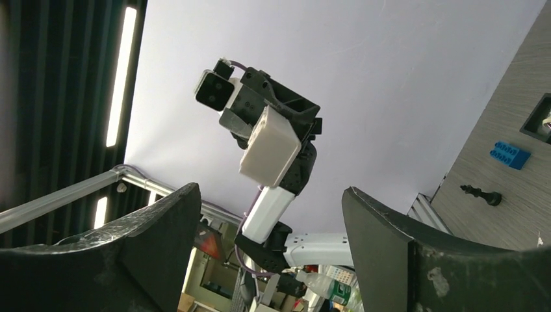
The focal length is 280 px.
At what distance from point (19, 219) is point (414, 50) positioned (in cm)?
105.0

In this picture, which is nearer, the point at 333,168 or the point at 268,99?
the point at 268,99

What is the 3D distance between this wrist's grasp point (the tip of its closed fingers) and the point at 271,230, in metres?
0.43

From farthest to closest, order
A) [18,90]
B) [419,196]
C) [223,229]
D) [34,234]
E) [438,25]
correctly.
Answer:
[34,234]
[18,90]
[223,229]
[419,196]
[438,25]

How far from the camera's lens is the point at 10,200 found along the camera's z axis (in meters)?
1.80

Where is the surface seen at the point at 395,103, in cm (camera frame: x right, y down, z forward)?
(31.8, -14.5, 75.2)

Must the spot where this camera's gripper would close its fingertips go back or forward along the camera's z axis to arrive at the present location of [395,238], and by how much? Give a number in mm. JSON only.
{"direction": "back", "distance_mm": 67}

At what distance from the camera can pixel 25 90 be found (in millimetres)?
1705

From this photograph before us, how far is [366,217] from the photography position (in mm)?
109

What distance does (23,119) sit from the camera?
1.74 m

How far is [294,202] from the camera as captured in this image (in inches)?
34.86

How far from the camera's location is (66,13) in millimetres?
1760

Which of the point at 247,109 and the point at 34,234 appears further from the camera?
the point at 34,234

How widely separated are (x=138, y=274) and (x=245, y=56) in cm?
78.2

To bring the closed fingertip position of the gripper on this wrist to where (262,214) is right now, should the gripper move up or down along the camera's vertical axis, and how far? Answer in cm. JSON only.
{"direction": "down", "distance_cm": 9.2}

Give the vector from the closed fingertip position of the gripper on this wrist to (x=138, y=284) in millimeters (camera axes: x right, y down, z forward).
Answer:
(-37, 20, -69)

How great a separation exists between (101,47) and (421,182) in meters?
2.33

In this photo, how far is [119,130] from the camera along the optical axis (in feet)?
8.06

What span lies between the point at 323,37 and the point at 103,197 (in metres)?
2.59

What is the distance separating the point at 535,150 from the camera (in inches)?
17.72

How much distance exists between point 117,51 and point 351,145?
87.22 inches

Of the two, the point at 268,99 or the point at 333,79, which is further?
the point at 333,79

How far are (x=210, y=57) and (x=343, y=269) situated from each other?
746mm

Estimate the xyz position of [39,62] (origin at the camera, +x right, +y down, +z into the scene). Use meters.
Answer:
(-1.449, -0.574, 1.693)

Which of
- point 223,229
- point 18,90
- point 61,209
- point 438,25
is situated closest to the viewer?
point 438,25

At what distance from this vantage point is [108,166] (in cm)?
246.7

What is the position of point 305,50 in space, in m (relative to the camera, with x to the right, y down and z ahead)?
(0.077, -0.289, 0.760)
